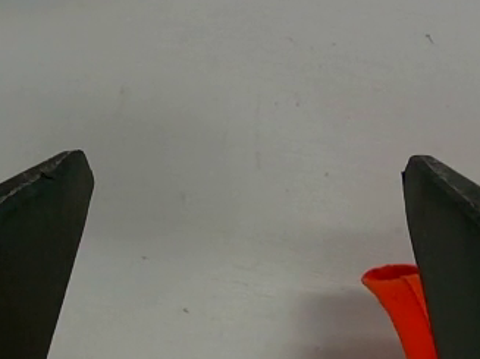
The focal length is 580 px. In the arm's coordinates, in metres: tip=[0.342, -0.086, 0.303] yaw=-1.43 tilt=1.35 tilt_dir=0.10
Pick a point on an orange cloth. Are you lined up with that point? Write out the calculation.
Orange cloth: pixel (395, 286)
Where the gripper would land, going straight down: (190, 307)
Offset right in the image ≈ 0.103 m
Offset up in the image ≈ -0.001 m
Image right, in the arm's axes = (cos(yaw), sin(yaw)) = (cos(-1.43), sin(-1.43)) = (0.140, -0.990)
Image up, in the arm's axes = (-sin(yaw), cos(yaw)) = (0.990, 0.140)
Move = offset right × image right + offset up × image up = 0.103 × (0.140, -0.990) + (-0.001) × (0.990, 0.140) = (0.013, -0.102) m
New position = tip + move = (0.342, -0.086) + (0.013, -0.102) = (0.355, -0.188) m
Distance to move = √(0.013² + (-0.102)²) = 0.103 m
Lined up (within 0.02 m)? 0.103 ≥ 0.02, so no
